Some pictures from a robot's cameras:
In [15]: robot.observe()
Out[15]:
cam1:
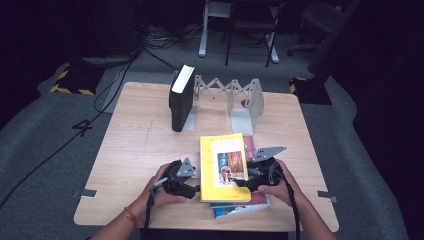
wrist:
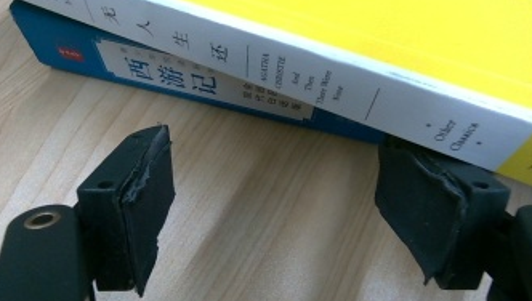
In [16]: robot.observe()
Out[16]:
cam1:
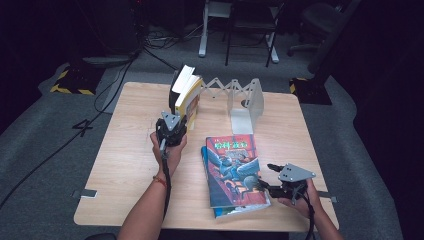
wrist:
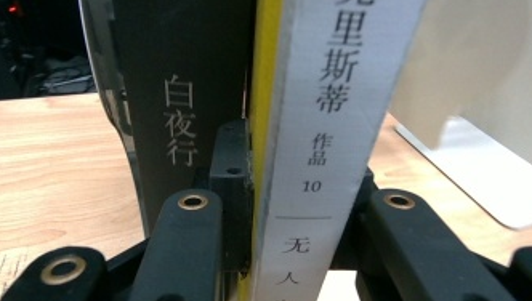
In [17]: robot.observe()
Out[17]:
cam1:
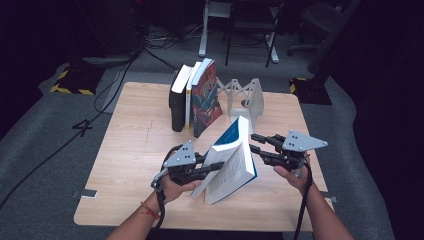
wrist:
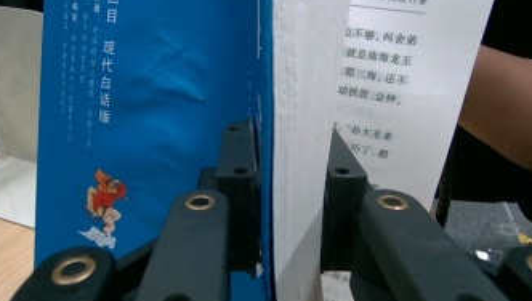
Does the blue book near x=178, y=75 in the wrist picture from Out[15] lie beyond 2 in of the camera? yes
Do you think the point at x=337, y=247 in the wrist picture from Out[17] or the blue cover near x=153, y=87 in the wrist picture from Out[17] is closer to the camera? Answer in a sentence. The point at x=337, y=247 in the wrist picture from Out[17] is in front.
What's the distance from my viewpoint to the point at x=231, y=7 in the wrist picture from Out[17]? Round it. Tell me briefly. Estimated at 6 in.
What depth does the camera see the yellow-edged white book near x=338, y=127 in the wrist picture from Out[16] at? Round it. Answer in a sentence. Its depth is about 2 in.
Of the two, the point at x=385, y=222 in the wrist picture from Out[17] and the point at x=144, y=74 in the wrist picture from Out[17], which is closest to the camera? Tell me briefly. the point at x=385, y=222 in the wrist picture from Out[17]
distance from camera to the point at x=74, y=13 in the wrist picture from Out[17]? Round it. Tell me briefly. Roughly 6 in from the viewpoint.
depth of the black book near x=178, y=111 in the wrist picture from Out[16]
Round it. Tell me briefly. Roughly 4 in from the viewpoint.
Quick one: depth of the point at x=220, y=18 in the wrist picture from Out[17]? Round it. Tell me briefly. 6 in.
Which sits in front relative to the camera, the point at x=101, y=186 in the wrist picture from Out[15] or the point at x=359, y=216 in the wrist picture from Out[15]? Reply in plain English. Should be the point at x=101, y=186 in the wrist picture from Out[15].
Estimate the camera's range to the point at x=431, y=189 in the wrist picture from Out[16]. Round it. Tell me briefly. 11 in, roughly.
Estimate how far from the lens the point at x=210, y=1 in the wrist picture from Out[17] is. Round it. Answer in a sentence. I'd say 6 in.
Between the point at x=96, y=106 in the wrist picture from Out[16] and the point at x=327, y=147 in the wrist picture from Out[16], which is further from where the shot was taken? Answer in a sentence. The farther one is the point at x=96, y=106 in the wrist picture from Out[16].
